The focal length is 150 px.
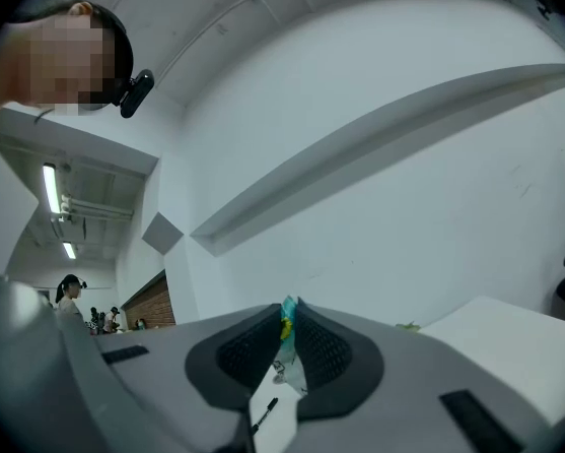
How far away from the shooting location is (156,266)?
123.6 centimetres

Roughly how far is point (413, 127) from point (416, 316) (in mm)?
767

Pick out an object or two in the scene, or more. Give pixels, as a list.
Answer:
- pen (269, 409)

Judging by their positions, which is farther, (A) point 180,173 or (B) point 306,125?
(A) point 180,173

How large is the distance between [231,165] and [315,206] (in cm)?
47.3

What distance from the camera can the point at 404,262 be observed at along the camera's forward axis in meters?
0.457

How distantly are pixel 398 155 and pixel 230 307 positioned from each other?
115.4 cm

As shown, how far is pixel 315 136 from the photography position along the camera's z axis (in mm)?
519

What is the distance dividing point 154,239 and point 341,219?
3.905ft

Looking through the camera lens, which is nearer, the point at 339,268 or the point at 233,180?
the point at 339,268

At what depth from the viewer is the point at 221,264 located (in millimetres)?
915

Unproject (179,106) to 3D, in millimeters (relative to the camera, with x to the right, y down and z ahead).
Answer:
(-1209, -1391, 1320)

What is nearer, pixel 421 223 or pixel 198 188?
pixel 421 223

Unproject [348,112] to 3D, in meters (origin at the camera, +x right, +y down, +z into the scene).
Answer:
(0.241, -0.425, 0.464)

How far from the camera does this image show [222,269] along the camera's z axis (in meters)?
0.906

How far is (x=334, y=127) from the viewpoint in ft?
1.594

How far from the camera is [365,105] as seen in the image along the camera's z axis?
0.431 m

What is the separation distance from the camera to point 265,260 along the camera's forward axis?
755mm
